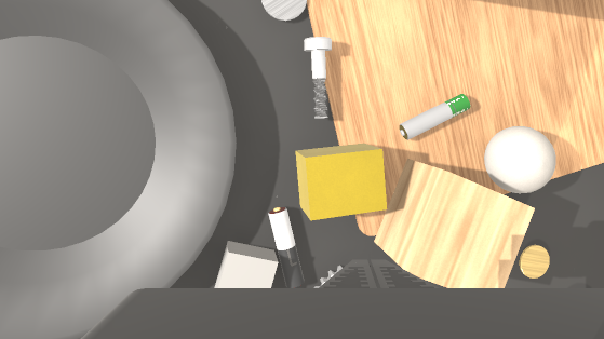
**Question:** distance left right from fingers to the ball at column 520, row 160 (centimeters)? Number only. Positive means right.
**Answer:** +9.2

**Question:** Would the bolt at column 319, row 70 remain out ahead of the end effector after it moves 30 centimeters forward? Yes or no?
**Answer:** no

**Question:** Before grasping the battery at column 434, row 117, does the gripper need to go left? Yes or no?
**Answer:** no

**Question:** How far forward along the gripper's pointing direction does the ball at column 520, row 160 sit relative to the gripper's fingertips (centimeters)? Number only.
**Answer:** 12.1

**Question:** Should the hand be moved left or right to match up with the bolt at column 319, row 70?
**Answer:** left

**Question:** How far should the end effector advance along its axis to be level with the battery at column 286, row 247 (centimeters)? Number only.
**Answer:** 12.0

